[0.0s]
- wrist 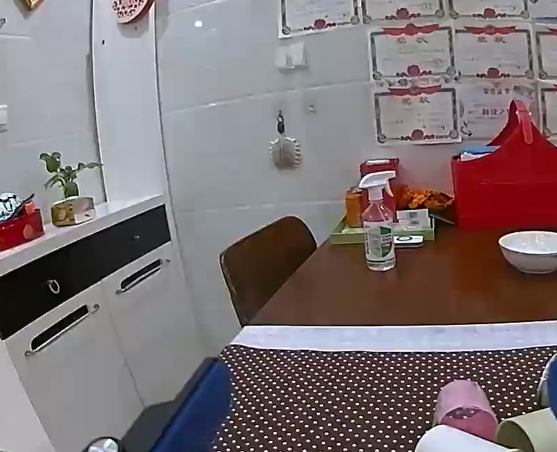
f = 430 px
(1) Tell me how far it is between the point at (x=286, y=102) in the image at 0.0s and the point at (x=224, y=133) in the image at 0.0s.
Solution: Somewhere around 0.27 meters.
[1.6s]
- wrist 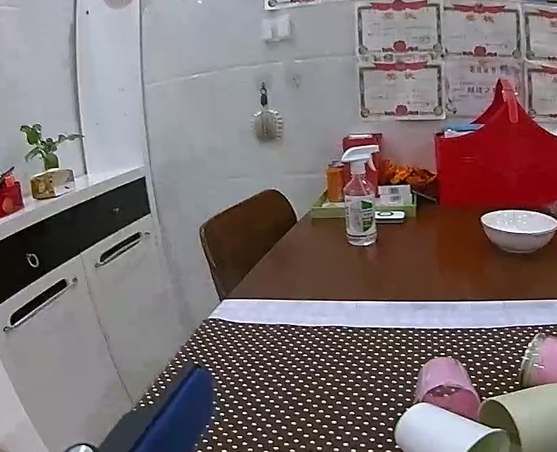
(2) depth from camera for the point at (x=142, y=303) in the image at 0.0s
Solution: 1.51 meters or so.
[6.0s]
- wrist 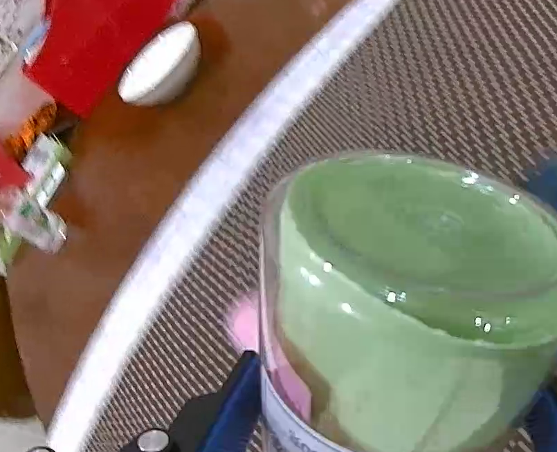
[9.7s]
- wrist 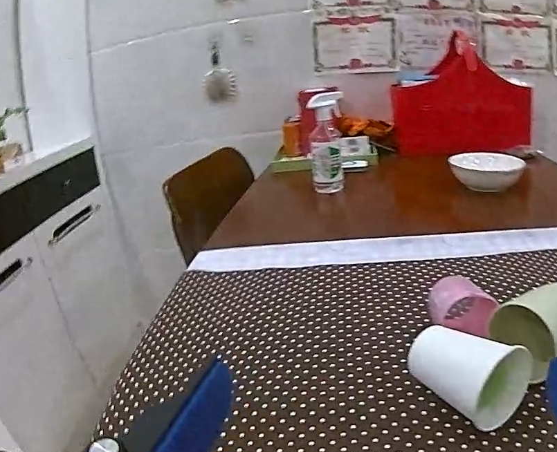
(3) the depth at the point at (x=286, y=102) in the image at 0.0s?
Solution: About 1.45 meters from the camera.
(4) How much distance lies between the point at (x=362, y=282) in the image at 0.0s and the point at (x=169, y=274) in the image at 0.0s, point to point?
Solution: Around 1.02 meters, point to point.
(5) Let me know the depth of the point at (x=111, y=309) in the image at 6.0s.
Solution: 0.51 meters or so.
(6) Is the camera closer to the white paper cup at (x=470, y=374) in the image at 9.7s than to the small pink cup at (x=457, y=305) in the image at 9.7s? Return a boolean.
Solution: True
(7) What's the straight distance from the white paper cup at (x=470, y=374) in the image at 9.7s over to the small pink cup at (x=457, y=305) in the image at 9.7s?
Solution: 0.10 meters or so.
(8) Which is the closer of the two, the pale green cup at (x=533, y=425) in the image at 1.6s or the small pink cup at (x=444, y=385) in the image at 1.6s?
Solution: That's the pale green cup.
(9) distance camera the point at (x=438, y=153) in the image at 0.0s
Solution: Around 1.30 meters.
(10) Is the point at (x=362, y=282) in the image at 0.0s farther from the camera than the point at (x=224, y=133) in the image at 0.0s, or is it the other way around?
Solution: The farther one is the point at (x=224, y=133) in the image at 0.0s.
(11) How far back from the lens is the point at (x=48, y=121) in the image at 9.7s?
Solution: The camera is 1.51 meters from the point at (x=48, y=121) in the image at 9.7s.
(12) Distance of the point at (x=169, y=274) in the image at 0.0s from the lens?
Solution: Close to 1.68 meters.
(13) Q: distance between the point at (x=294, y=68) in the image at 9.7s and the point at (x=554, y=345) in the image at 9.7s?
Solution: Just about 1.22 meters.
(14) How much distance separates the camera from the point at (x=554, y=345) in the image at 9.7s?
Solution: Maybe 0.31 meters.
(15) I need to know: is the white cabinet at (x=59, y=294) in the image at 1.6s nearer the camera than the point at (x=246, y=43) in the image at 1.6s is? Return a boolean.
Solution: True
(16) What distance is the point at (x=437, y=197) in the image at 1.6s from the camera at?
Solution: Depth: 1.21 meters.
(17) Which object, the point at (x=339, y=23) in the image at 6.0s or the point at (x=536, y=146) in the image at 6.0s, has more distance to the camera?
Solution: The point at (x=339, y=23) in the image at 6.0s is further away.
